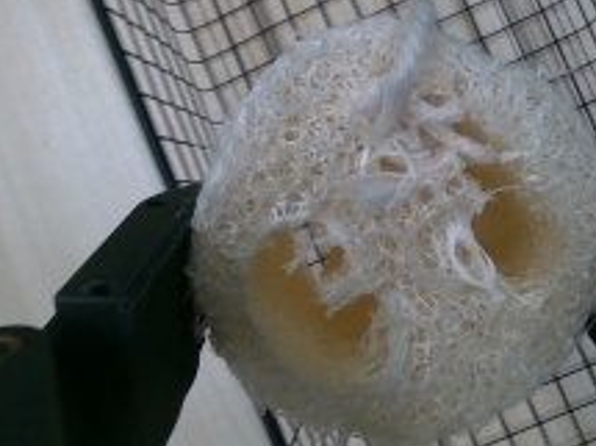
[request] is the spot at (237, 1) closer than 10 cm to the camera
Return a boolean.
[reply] false
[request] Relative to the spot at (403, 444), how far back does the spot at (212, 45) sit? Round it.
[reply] I'd say 16 cm.
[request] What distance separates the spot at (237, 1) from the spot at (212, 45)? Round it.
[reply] My estimate is 2 cm.
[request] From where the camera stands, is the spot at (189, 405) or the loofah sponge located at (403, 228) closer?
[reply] The loofah sponge located at (403, 228), it seems.
